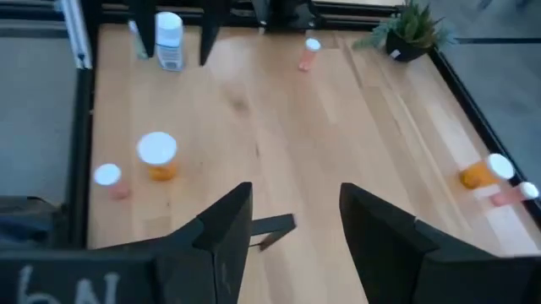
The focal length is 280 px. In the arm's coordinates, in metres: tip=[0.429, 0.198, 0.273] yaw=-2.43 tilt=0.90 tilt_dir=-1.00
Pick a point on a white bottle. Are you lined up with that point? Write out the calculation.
White bottle: at (169, 41)
Where the gripper would land if lowered vertically: (241, 275)
Error right in the picture: about -0.137 m
Error up in the picture: about 0.323 m
Picture right, in the arm's axes = (cos(yaw), sin(yaw)) = (cos(-2.43), sin(-2.43)) = (-0.757, -0.653)
Picture up, in the arm's axes = (-sin(yaw), cos(yaw)) = (0.653, -0.757)
Move = error right * picture right + error up * picture up = -0.137 * (-0.757, -0.653) + 0.323 * (0.653, -0.757) = (0.315, -0.155) m
Goal = tip + move = (0.429, 0.198) + (0.315, -0.155) = (0.744, 0.043) m
Length of the move = sqrt(0.315^2 + (-0.155)^2) = 0.351 m
Lined up (within 0.02 m)? 0.351 >= 0.02, so no
